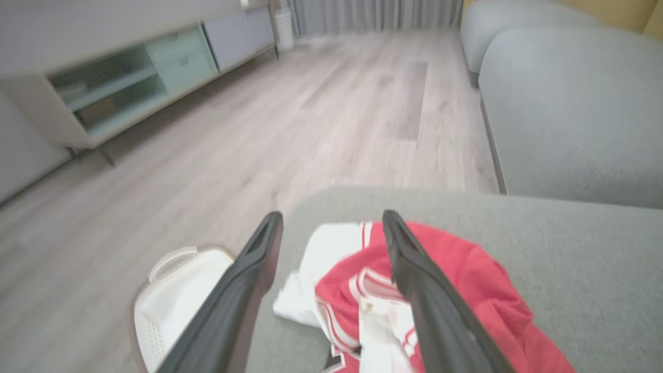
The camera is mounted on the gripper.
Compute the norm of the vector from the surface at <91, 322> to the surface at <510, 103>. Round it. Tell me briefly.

Looks like 1.4 metres.

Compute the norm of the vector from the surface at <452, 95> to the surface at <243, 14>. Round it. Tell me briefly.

Looks like 1.7 metres.

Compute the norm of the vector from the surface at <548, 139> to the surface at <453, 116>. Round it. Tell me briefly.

Looks like 0.8 metres.

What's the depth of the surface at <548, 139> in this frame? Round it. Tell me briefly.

Roughly 0.5 metres from the viewpoint.

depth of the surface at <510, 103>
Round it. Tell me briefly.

The surface at <510, 103> sits about 0.8 metres away.

